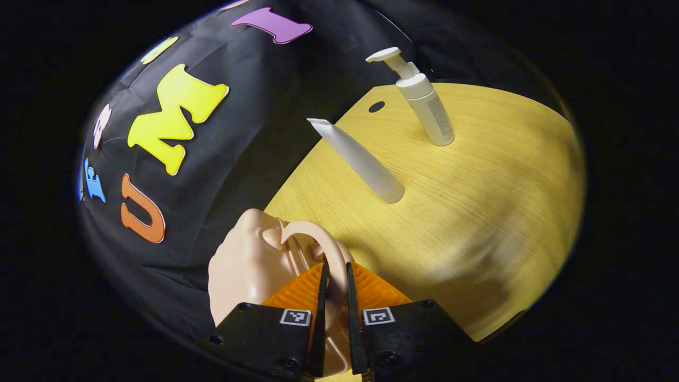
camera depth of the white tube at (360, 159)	176 millimeters
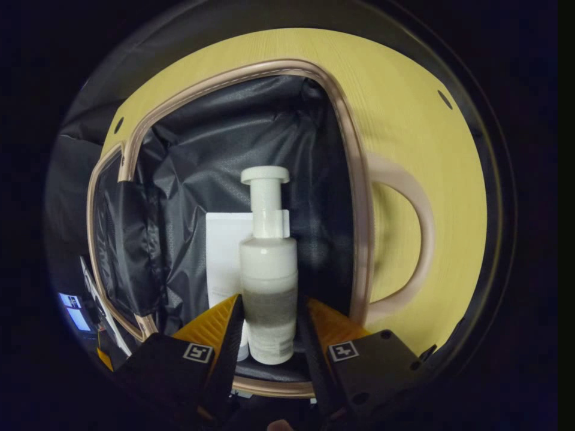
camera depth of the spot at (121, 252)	170 millimeters
